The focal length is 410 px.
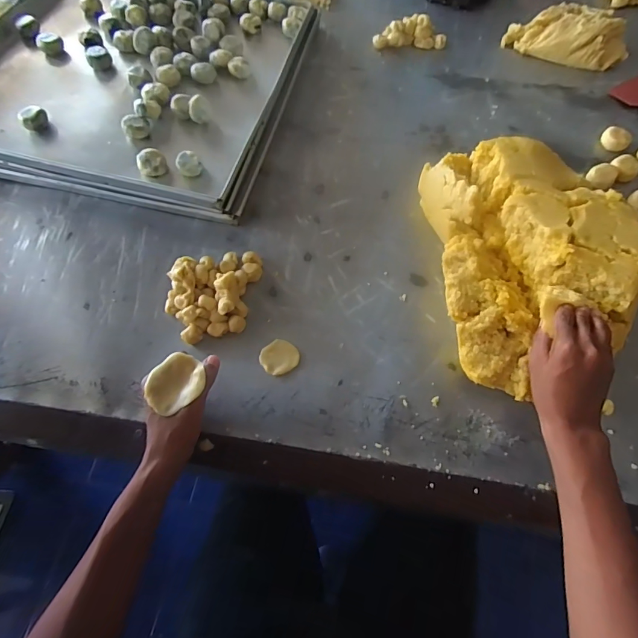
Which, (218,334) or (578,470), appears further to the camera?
(218,334)

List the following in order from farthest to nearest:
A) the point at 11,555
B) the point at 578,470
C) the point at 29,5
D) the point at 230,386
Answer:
1. the point at 11,555
2. the point at 29,5
3. the point at 230,386
4. the point at 578,470

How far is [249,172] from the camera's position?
0.602 m

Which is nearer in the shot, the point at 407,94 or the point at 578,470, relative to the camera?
the point at 578,470

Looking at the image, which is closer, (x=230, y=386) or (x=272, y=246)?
(x=230, y=386)

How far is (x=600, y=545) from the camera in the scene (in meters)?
0.342

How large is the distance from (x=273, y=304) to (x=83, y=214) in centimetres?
33.0

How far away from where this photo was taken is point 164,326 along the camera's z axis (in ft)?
1.744

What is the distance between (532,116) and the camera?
679mm

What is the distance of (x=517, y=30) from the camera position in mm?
741

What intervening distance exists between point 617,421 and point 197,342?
512 mm

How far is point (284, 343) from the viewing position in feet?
1.716

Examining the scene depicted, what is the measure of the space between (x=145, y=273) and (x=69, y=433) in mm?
824

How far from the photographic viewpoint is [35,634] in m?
0.354

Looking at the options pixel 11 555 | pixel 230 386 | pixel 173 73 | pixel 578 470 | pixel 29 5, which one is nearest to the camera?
pixel 578 470

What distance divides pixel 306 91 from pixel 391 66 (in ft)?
0.543

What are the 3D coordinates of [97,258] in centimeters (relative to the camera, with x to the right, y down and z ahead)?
(-31.5, -8.5, 57.8)

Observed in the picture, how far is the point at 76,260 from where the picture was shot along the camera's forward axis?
574mm

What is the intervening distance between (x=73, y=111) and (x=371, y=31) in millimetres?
556

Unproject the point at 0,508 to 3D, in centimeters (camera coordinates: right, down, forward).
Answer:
(-82.8, 49.4, 105.9)

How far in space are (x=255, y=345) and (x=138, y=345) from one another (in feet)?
0.493

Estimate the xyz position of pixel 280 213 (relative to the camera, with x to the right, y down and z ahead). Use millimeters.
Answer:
(-58, -159, 612)

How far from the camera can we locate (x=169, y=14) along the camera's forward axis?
0.741 m
